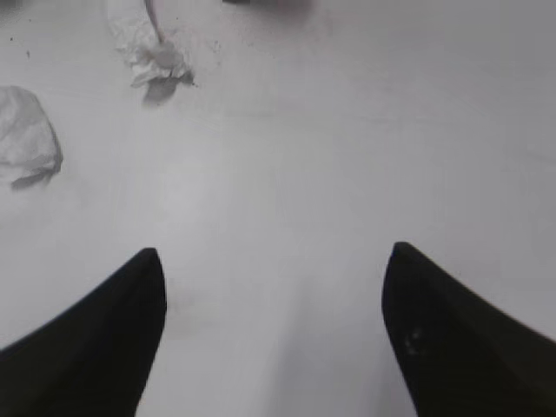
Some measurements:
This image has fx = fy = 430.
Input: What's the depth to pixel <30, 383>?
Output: about 6.3 cm
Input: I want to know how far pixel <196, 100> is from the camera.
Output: about 30.5 cm
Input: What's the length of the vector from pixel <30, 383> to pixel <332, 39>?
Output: about 29.5 cm
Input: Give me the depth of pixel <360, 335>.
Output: about 27.4 cm
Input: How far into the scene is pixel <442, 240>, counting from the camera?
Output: about 28.4 cm
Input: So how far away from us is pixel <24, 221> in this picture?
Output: about 29.1 cm
